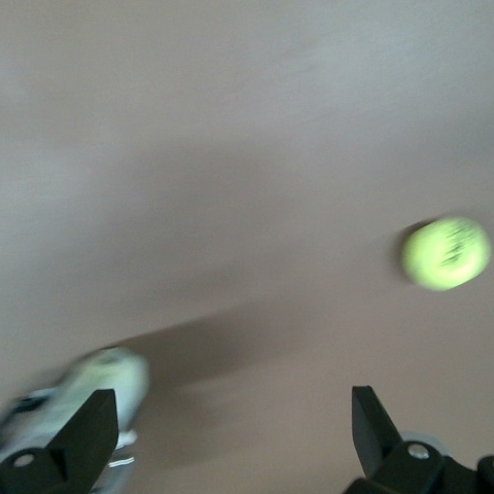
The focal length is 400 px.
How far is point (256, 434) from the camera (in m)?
0.52
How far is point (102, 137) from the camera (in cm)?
40.1
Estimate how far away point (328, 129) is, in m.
0.40
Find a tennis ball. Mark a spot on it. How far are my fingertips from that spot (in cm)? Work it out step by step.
Where the fingertips would meet: at (235, 393), depth ≈ 16.4 cm
Tennis ball: at (446, 252), depth ≈ 38.0 cm
Ahead = object depth - fingertip depth = 38.0 - 16.4 = 21.6 cm
Right of the fingertips ≈ 18.8 cm
Down from the fingertips ≈ -5.6 cm
Total distance = sqrt(ahead^2 + right^2 + down^2) = sqrt(21.6^2 + 18.8^2 + (-5.6)^2) = 29.2 cm
